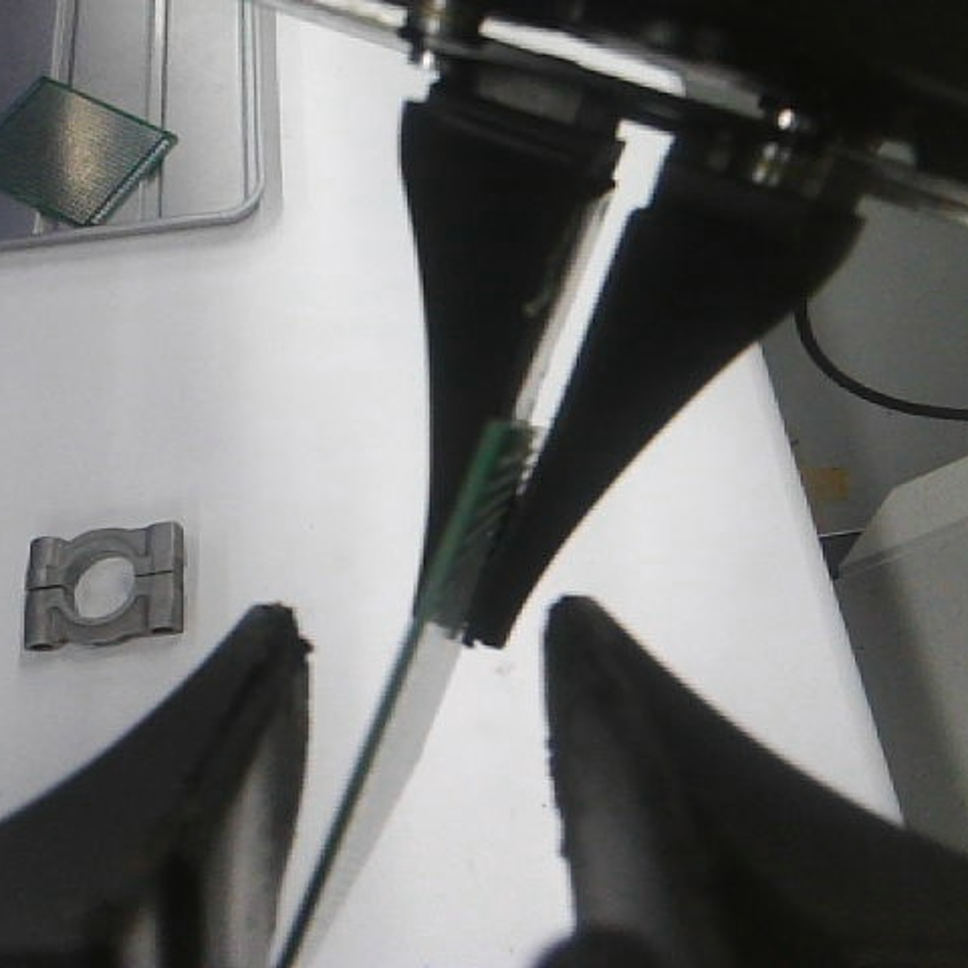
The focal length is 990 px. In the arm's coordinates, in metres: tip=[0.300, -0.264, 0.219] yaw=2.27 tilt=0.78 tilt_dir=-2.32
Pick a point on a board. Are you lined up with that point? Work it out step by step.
Board: pixel (476, 513)
Where the gripper would land, going straight down: (471, 822)
Error right in the image ≈ 0.008 m
Error up in the image ≈ 0.028 m
Image right, in the arm's axes = (cos(yaw), sin(yaw)) = (cos(2.27), sin(2.27)) = (-0.644, 0.765)
Image up, in the arm's axes = (-sin(yaw), cos(yaw)) = (-0.765, -0.644)
Move = error right × image right + error up × image up = 0.008 × (-0.644, 0.765) + 0.028 × (-0.765, -0.644) = (-0.027, -0.012) m
Target = tip + move = (0.300, -0.264) + (-0.027, -0.012) = (0.273, -0.276) m
Distance to move = √((-0.027)² + (-0.012)²) = 0.030 m
Lined up (within 0.02 m)? 0.030 ≥ 0.02, so no
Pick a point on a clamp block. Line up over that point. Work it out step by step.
Clamp block: pixel (107, 589)
Where the gripper would land, going straight down: (471, 822)
Error right in the image ≈ -0.126 m
Error up in the image ≈ 0.074 m
Image right, in the arm's axes = (cos(yaw), sin(yaw)) = (cos(2.27), sin(2.27)) = (-0.644, 0.765)
Image up, in the arm's axes = (-sin(yaw), cos(yaw)) = (-0.765, -0.644)
Move = error right × image right + error up × image up = -0.126 × (-0.644, 0.765) + 0.074 × (-0.765, -0.644) = (0.025, -0.144) m
Target = tip + move = (0.300, -0.264) + (0.025, -0.144) = (0.325, -0.408) m
Distance to move = √(0.025² + (-0.144)²) = 0.146 m
Lined up before the move (within 0.02 m)? 0.146 ≥ 0.02, so no
